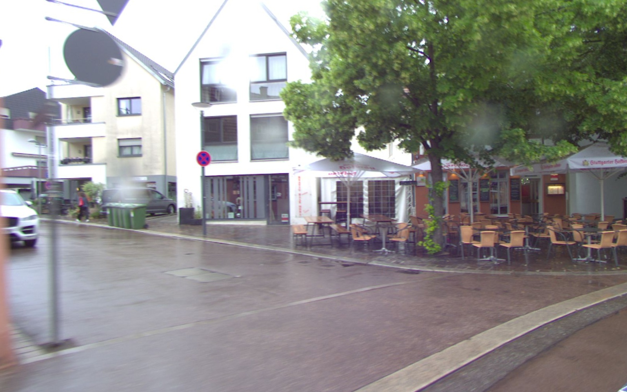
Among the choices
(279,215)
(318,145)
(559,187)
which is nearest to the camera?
(318,145)

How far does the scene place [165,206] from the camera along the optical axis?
24814mm

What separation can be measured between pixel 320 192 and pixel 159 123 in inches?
569

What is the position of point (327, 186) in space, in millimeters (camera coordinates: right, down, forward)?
(627, -401, 17821)

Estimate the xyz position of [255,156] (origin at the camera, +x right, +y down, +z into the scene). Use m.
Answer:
(-2.79, -1.84, 18.89)

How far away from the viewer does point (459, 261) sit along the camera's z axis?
8919 mm

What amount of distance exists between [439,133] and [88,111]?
29.8 metres

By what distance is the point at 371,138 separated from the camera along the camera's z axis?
1268 cm

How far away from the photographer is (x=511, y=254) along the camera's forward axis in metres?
8.45

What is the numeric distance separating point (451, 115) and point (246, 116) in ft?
40.2

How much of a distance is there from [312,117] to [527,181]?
1348 cm

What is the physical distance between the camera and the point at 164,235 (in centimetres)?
1506

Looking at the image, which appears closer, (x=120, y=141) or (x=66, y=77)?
(x=66, y=77)

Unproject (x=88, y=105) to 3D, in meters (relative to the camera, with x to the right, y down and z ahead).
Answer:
(-17.47, -6.78, 30.51)

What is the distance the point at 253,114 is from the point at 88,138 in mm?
17968

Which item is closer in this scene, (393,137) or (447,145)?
(447,145)

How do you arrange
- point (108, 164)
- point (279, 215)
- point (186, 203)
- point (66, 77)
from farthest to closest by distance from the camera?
1. point (108, 164)
2. point (279, 215)
3. point (186, 203)
4. point (66, 77)

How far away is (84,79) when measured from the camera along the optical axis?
3.95 m

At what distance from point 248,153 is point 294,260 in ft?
33.5

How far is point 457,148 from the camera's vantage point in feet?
32.4

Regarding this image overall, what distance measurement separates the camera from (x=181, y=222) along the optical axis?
739 inches

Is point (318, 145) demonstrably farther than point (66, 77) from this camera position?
Yes

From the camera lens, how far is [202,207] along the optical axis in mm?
19117
